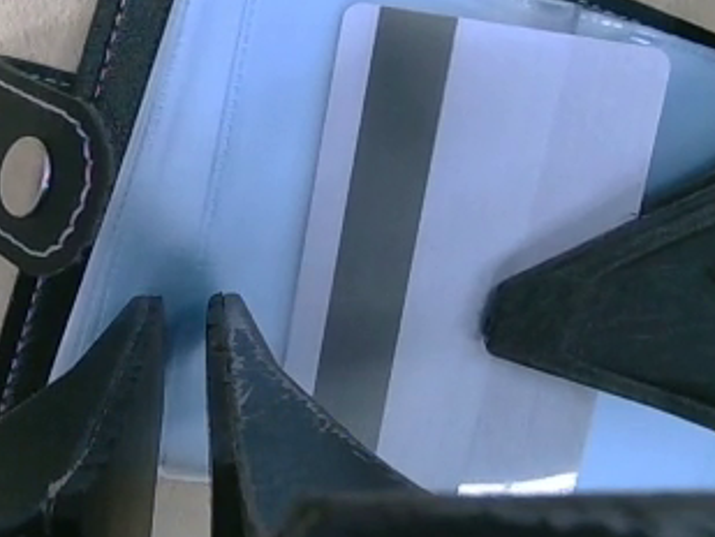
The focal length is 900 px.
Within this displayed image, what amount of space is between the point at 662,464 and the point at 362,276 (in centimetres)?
8.4

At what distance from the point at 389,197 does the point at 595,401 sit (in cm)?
6.4

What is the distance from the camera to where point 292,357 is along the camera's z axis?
15.9 centimetres

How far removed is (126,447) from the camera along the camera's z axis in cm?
9.2

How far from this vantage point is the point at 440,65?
0.153 m

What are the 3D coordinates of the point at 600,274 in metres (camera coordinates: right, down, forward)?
(0.039, 0.000, 0.154)

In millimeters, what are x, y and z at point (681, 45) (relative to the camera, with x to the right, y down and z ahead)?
(60, -42, 172)

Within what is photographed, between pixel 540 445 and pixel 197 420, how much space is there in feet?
0.224

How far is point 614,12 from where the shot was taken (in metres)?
0.167

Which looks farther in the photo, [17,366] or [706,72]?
[706,72]

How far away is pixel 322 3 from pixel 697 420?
88 millimetres

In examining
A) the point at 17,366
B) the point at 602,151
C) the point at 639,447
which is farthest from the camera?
the point at 639,447

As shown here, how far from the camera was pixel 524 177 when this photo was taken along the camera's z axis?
0.164m

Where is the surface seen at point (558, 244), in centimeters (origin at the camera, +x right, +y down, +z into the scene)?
(3.6, -0.5, 17.0)

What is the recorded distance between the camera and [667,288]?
15.2 centimetres

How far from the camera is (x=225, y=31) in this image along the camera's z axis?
13.9cm

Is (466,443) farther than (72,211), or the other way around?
(466,443)

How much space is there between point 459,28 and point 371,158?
0.027 m

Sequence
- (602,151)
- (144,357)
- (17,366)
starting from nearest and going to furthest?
(144,357) < (17,366) < (602,151)

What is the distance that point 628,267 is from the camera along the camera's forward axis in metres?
0.153

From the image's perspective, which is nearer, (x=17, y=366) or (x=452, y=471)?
(x=17, y=366)

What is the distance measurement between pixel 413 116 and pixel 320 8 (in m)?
0.025

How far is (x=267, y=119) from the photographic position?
145 mm
